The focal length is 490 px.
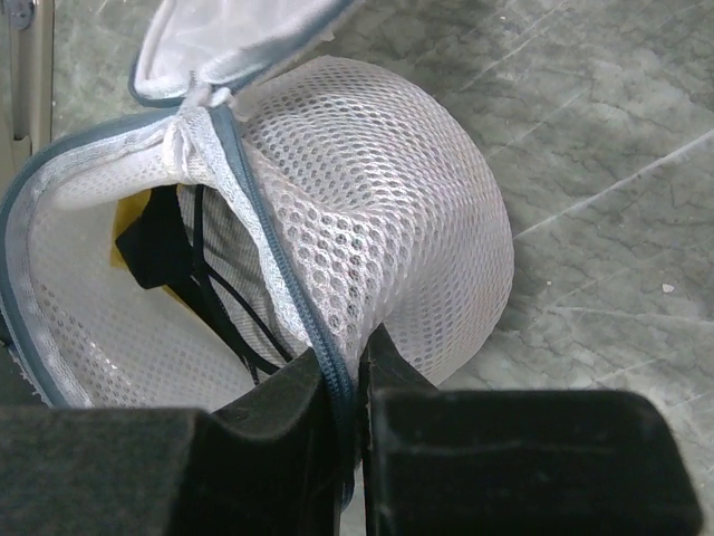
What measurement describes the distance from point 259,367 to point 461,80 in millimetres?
164

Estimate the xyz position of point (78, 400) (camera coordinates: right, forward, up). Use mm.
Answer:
(-112, 198, -53)

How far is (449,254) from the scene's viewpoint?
0.15 m

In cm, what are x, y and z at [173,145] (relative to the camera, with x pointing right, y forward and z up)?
(-5.8, 15.6, 3.9)

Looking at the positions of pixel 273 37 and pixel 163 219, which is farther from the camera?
pixel 163 219

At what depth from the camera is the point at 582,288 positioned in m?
0.21

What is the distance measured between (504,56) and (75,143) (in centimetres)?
18.3

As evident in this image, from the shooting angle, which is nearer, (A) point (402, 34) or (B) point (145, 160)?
(B) point (145, 160)

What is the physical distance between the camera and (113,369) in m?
0.21

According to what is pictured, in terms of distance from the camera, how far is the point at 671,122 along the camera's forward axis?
19.3 centimetres

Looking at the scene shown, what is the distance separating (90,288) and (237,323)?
0.06 meters

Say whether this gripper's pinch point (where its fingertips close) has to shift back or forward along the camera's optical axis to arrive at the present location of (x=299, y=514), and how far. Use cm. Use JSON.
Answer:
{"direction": "back", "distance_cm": 8.7}

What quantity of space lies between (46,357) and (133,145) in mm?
95

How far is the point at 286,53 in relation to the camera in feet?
0.52

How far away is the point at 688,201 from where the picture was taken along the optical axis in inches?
7.62

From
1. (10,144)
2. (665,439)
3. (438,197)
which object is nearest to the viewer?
(665,439)

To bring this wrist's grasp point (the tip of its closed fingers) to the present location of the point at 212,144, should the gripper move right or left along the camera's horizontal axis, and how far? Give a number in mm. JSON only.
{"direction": "left", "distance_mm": 41}

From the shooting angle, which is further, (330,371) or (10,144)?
(10,144)

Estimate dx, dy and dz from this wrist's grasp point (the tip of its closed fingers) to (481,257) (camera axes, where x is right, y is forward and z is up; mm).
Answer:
(44, 21, 22)

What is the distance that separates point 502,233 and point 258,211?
4.07 inches

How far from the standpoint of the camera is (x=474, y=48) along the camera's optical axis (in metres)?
0.22

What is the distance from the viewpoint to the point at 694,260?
195mm

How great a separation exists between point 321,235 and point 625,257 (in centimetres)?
15.3

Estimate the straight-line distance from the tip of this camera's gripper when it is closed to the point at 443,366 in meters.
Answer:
0.04

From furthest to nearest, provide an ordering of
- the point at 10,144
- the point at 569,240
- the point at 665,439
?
the point at 10,144 → the point at 569,240 → the point at 665,439

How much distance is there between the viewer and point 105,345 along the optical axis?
21.2 centimetres

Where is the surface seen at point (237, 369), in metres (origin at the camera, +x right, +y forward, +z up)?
(-0.057, 0.232, -0.048)
